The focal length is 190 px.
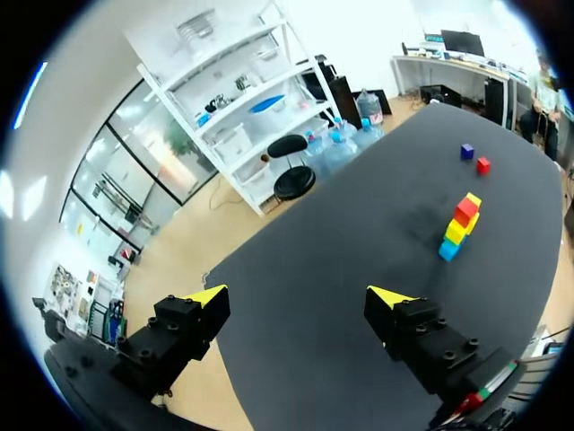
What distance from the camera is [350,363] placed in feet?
0.791

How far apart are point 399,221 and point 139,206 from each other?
3875 mm

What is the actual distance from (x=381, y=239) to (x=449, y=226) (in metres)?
0.154

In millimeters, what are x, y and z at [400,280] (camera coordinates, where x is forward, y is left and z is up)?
(292, -189, -111)

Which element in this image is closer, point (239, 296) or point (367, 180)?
point (239, 296)

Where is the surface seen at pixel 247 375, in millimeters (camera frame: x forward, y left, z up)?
(287, 103, -329)

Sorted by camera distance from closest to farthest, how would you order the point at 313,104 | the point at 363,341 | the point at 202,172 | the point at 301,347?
the point at 363,341, the point at 301,347, the point at 313,104, the point at 202,172

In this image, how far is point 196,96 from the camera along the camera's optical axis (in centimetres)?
129.6

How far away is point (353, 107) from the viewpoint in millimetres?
1722

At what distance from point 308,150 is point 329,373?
4.757 ft

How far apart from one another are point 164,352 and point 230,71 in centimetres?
198.4

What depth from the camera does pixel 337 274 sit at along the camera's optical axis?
0.359 m

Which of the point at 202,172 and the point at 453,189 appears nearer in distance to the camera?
the point at 453,189

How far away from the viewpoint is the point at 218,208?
2.309 meters

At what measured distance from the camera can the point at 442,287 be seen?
24.2 cm

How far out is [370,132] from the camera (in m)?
1.223

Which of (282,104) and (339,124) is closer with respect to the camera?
(282,104)

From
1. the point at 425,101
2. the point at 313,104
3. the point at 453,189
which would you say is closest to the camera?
the point at 453,189

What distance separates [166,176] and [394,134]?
10.928ft

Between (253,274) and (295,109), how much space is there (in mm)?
1642

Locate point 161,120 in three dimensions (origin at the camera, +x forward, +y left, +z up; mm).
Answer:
(2017, 2017, 1485)

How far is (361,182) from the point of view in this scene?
1.559 ft

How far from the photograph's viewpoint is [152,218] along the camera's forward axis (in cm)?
286.2
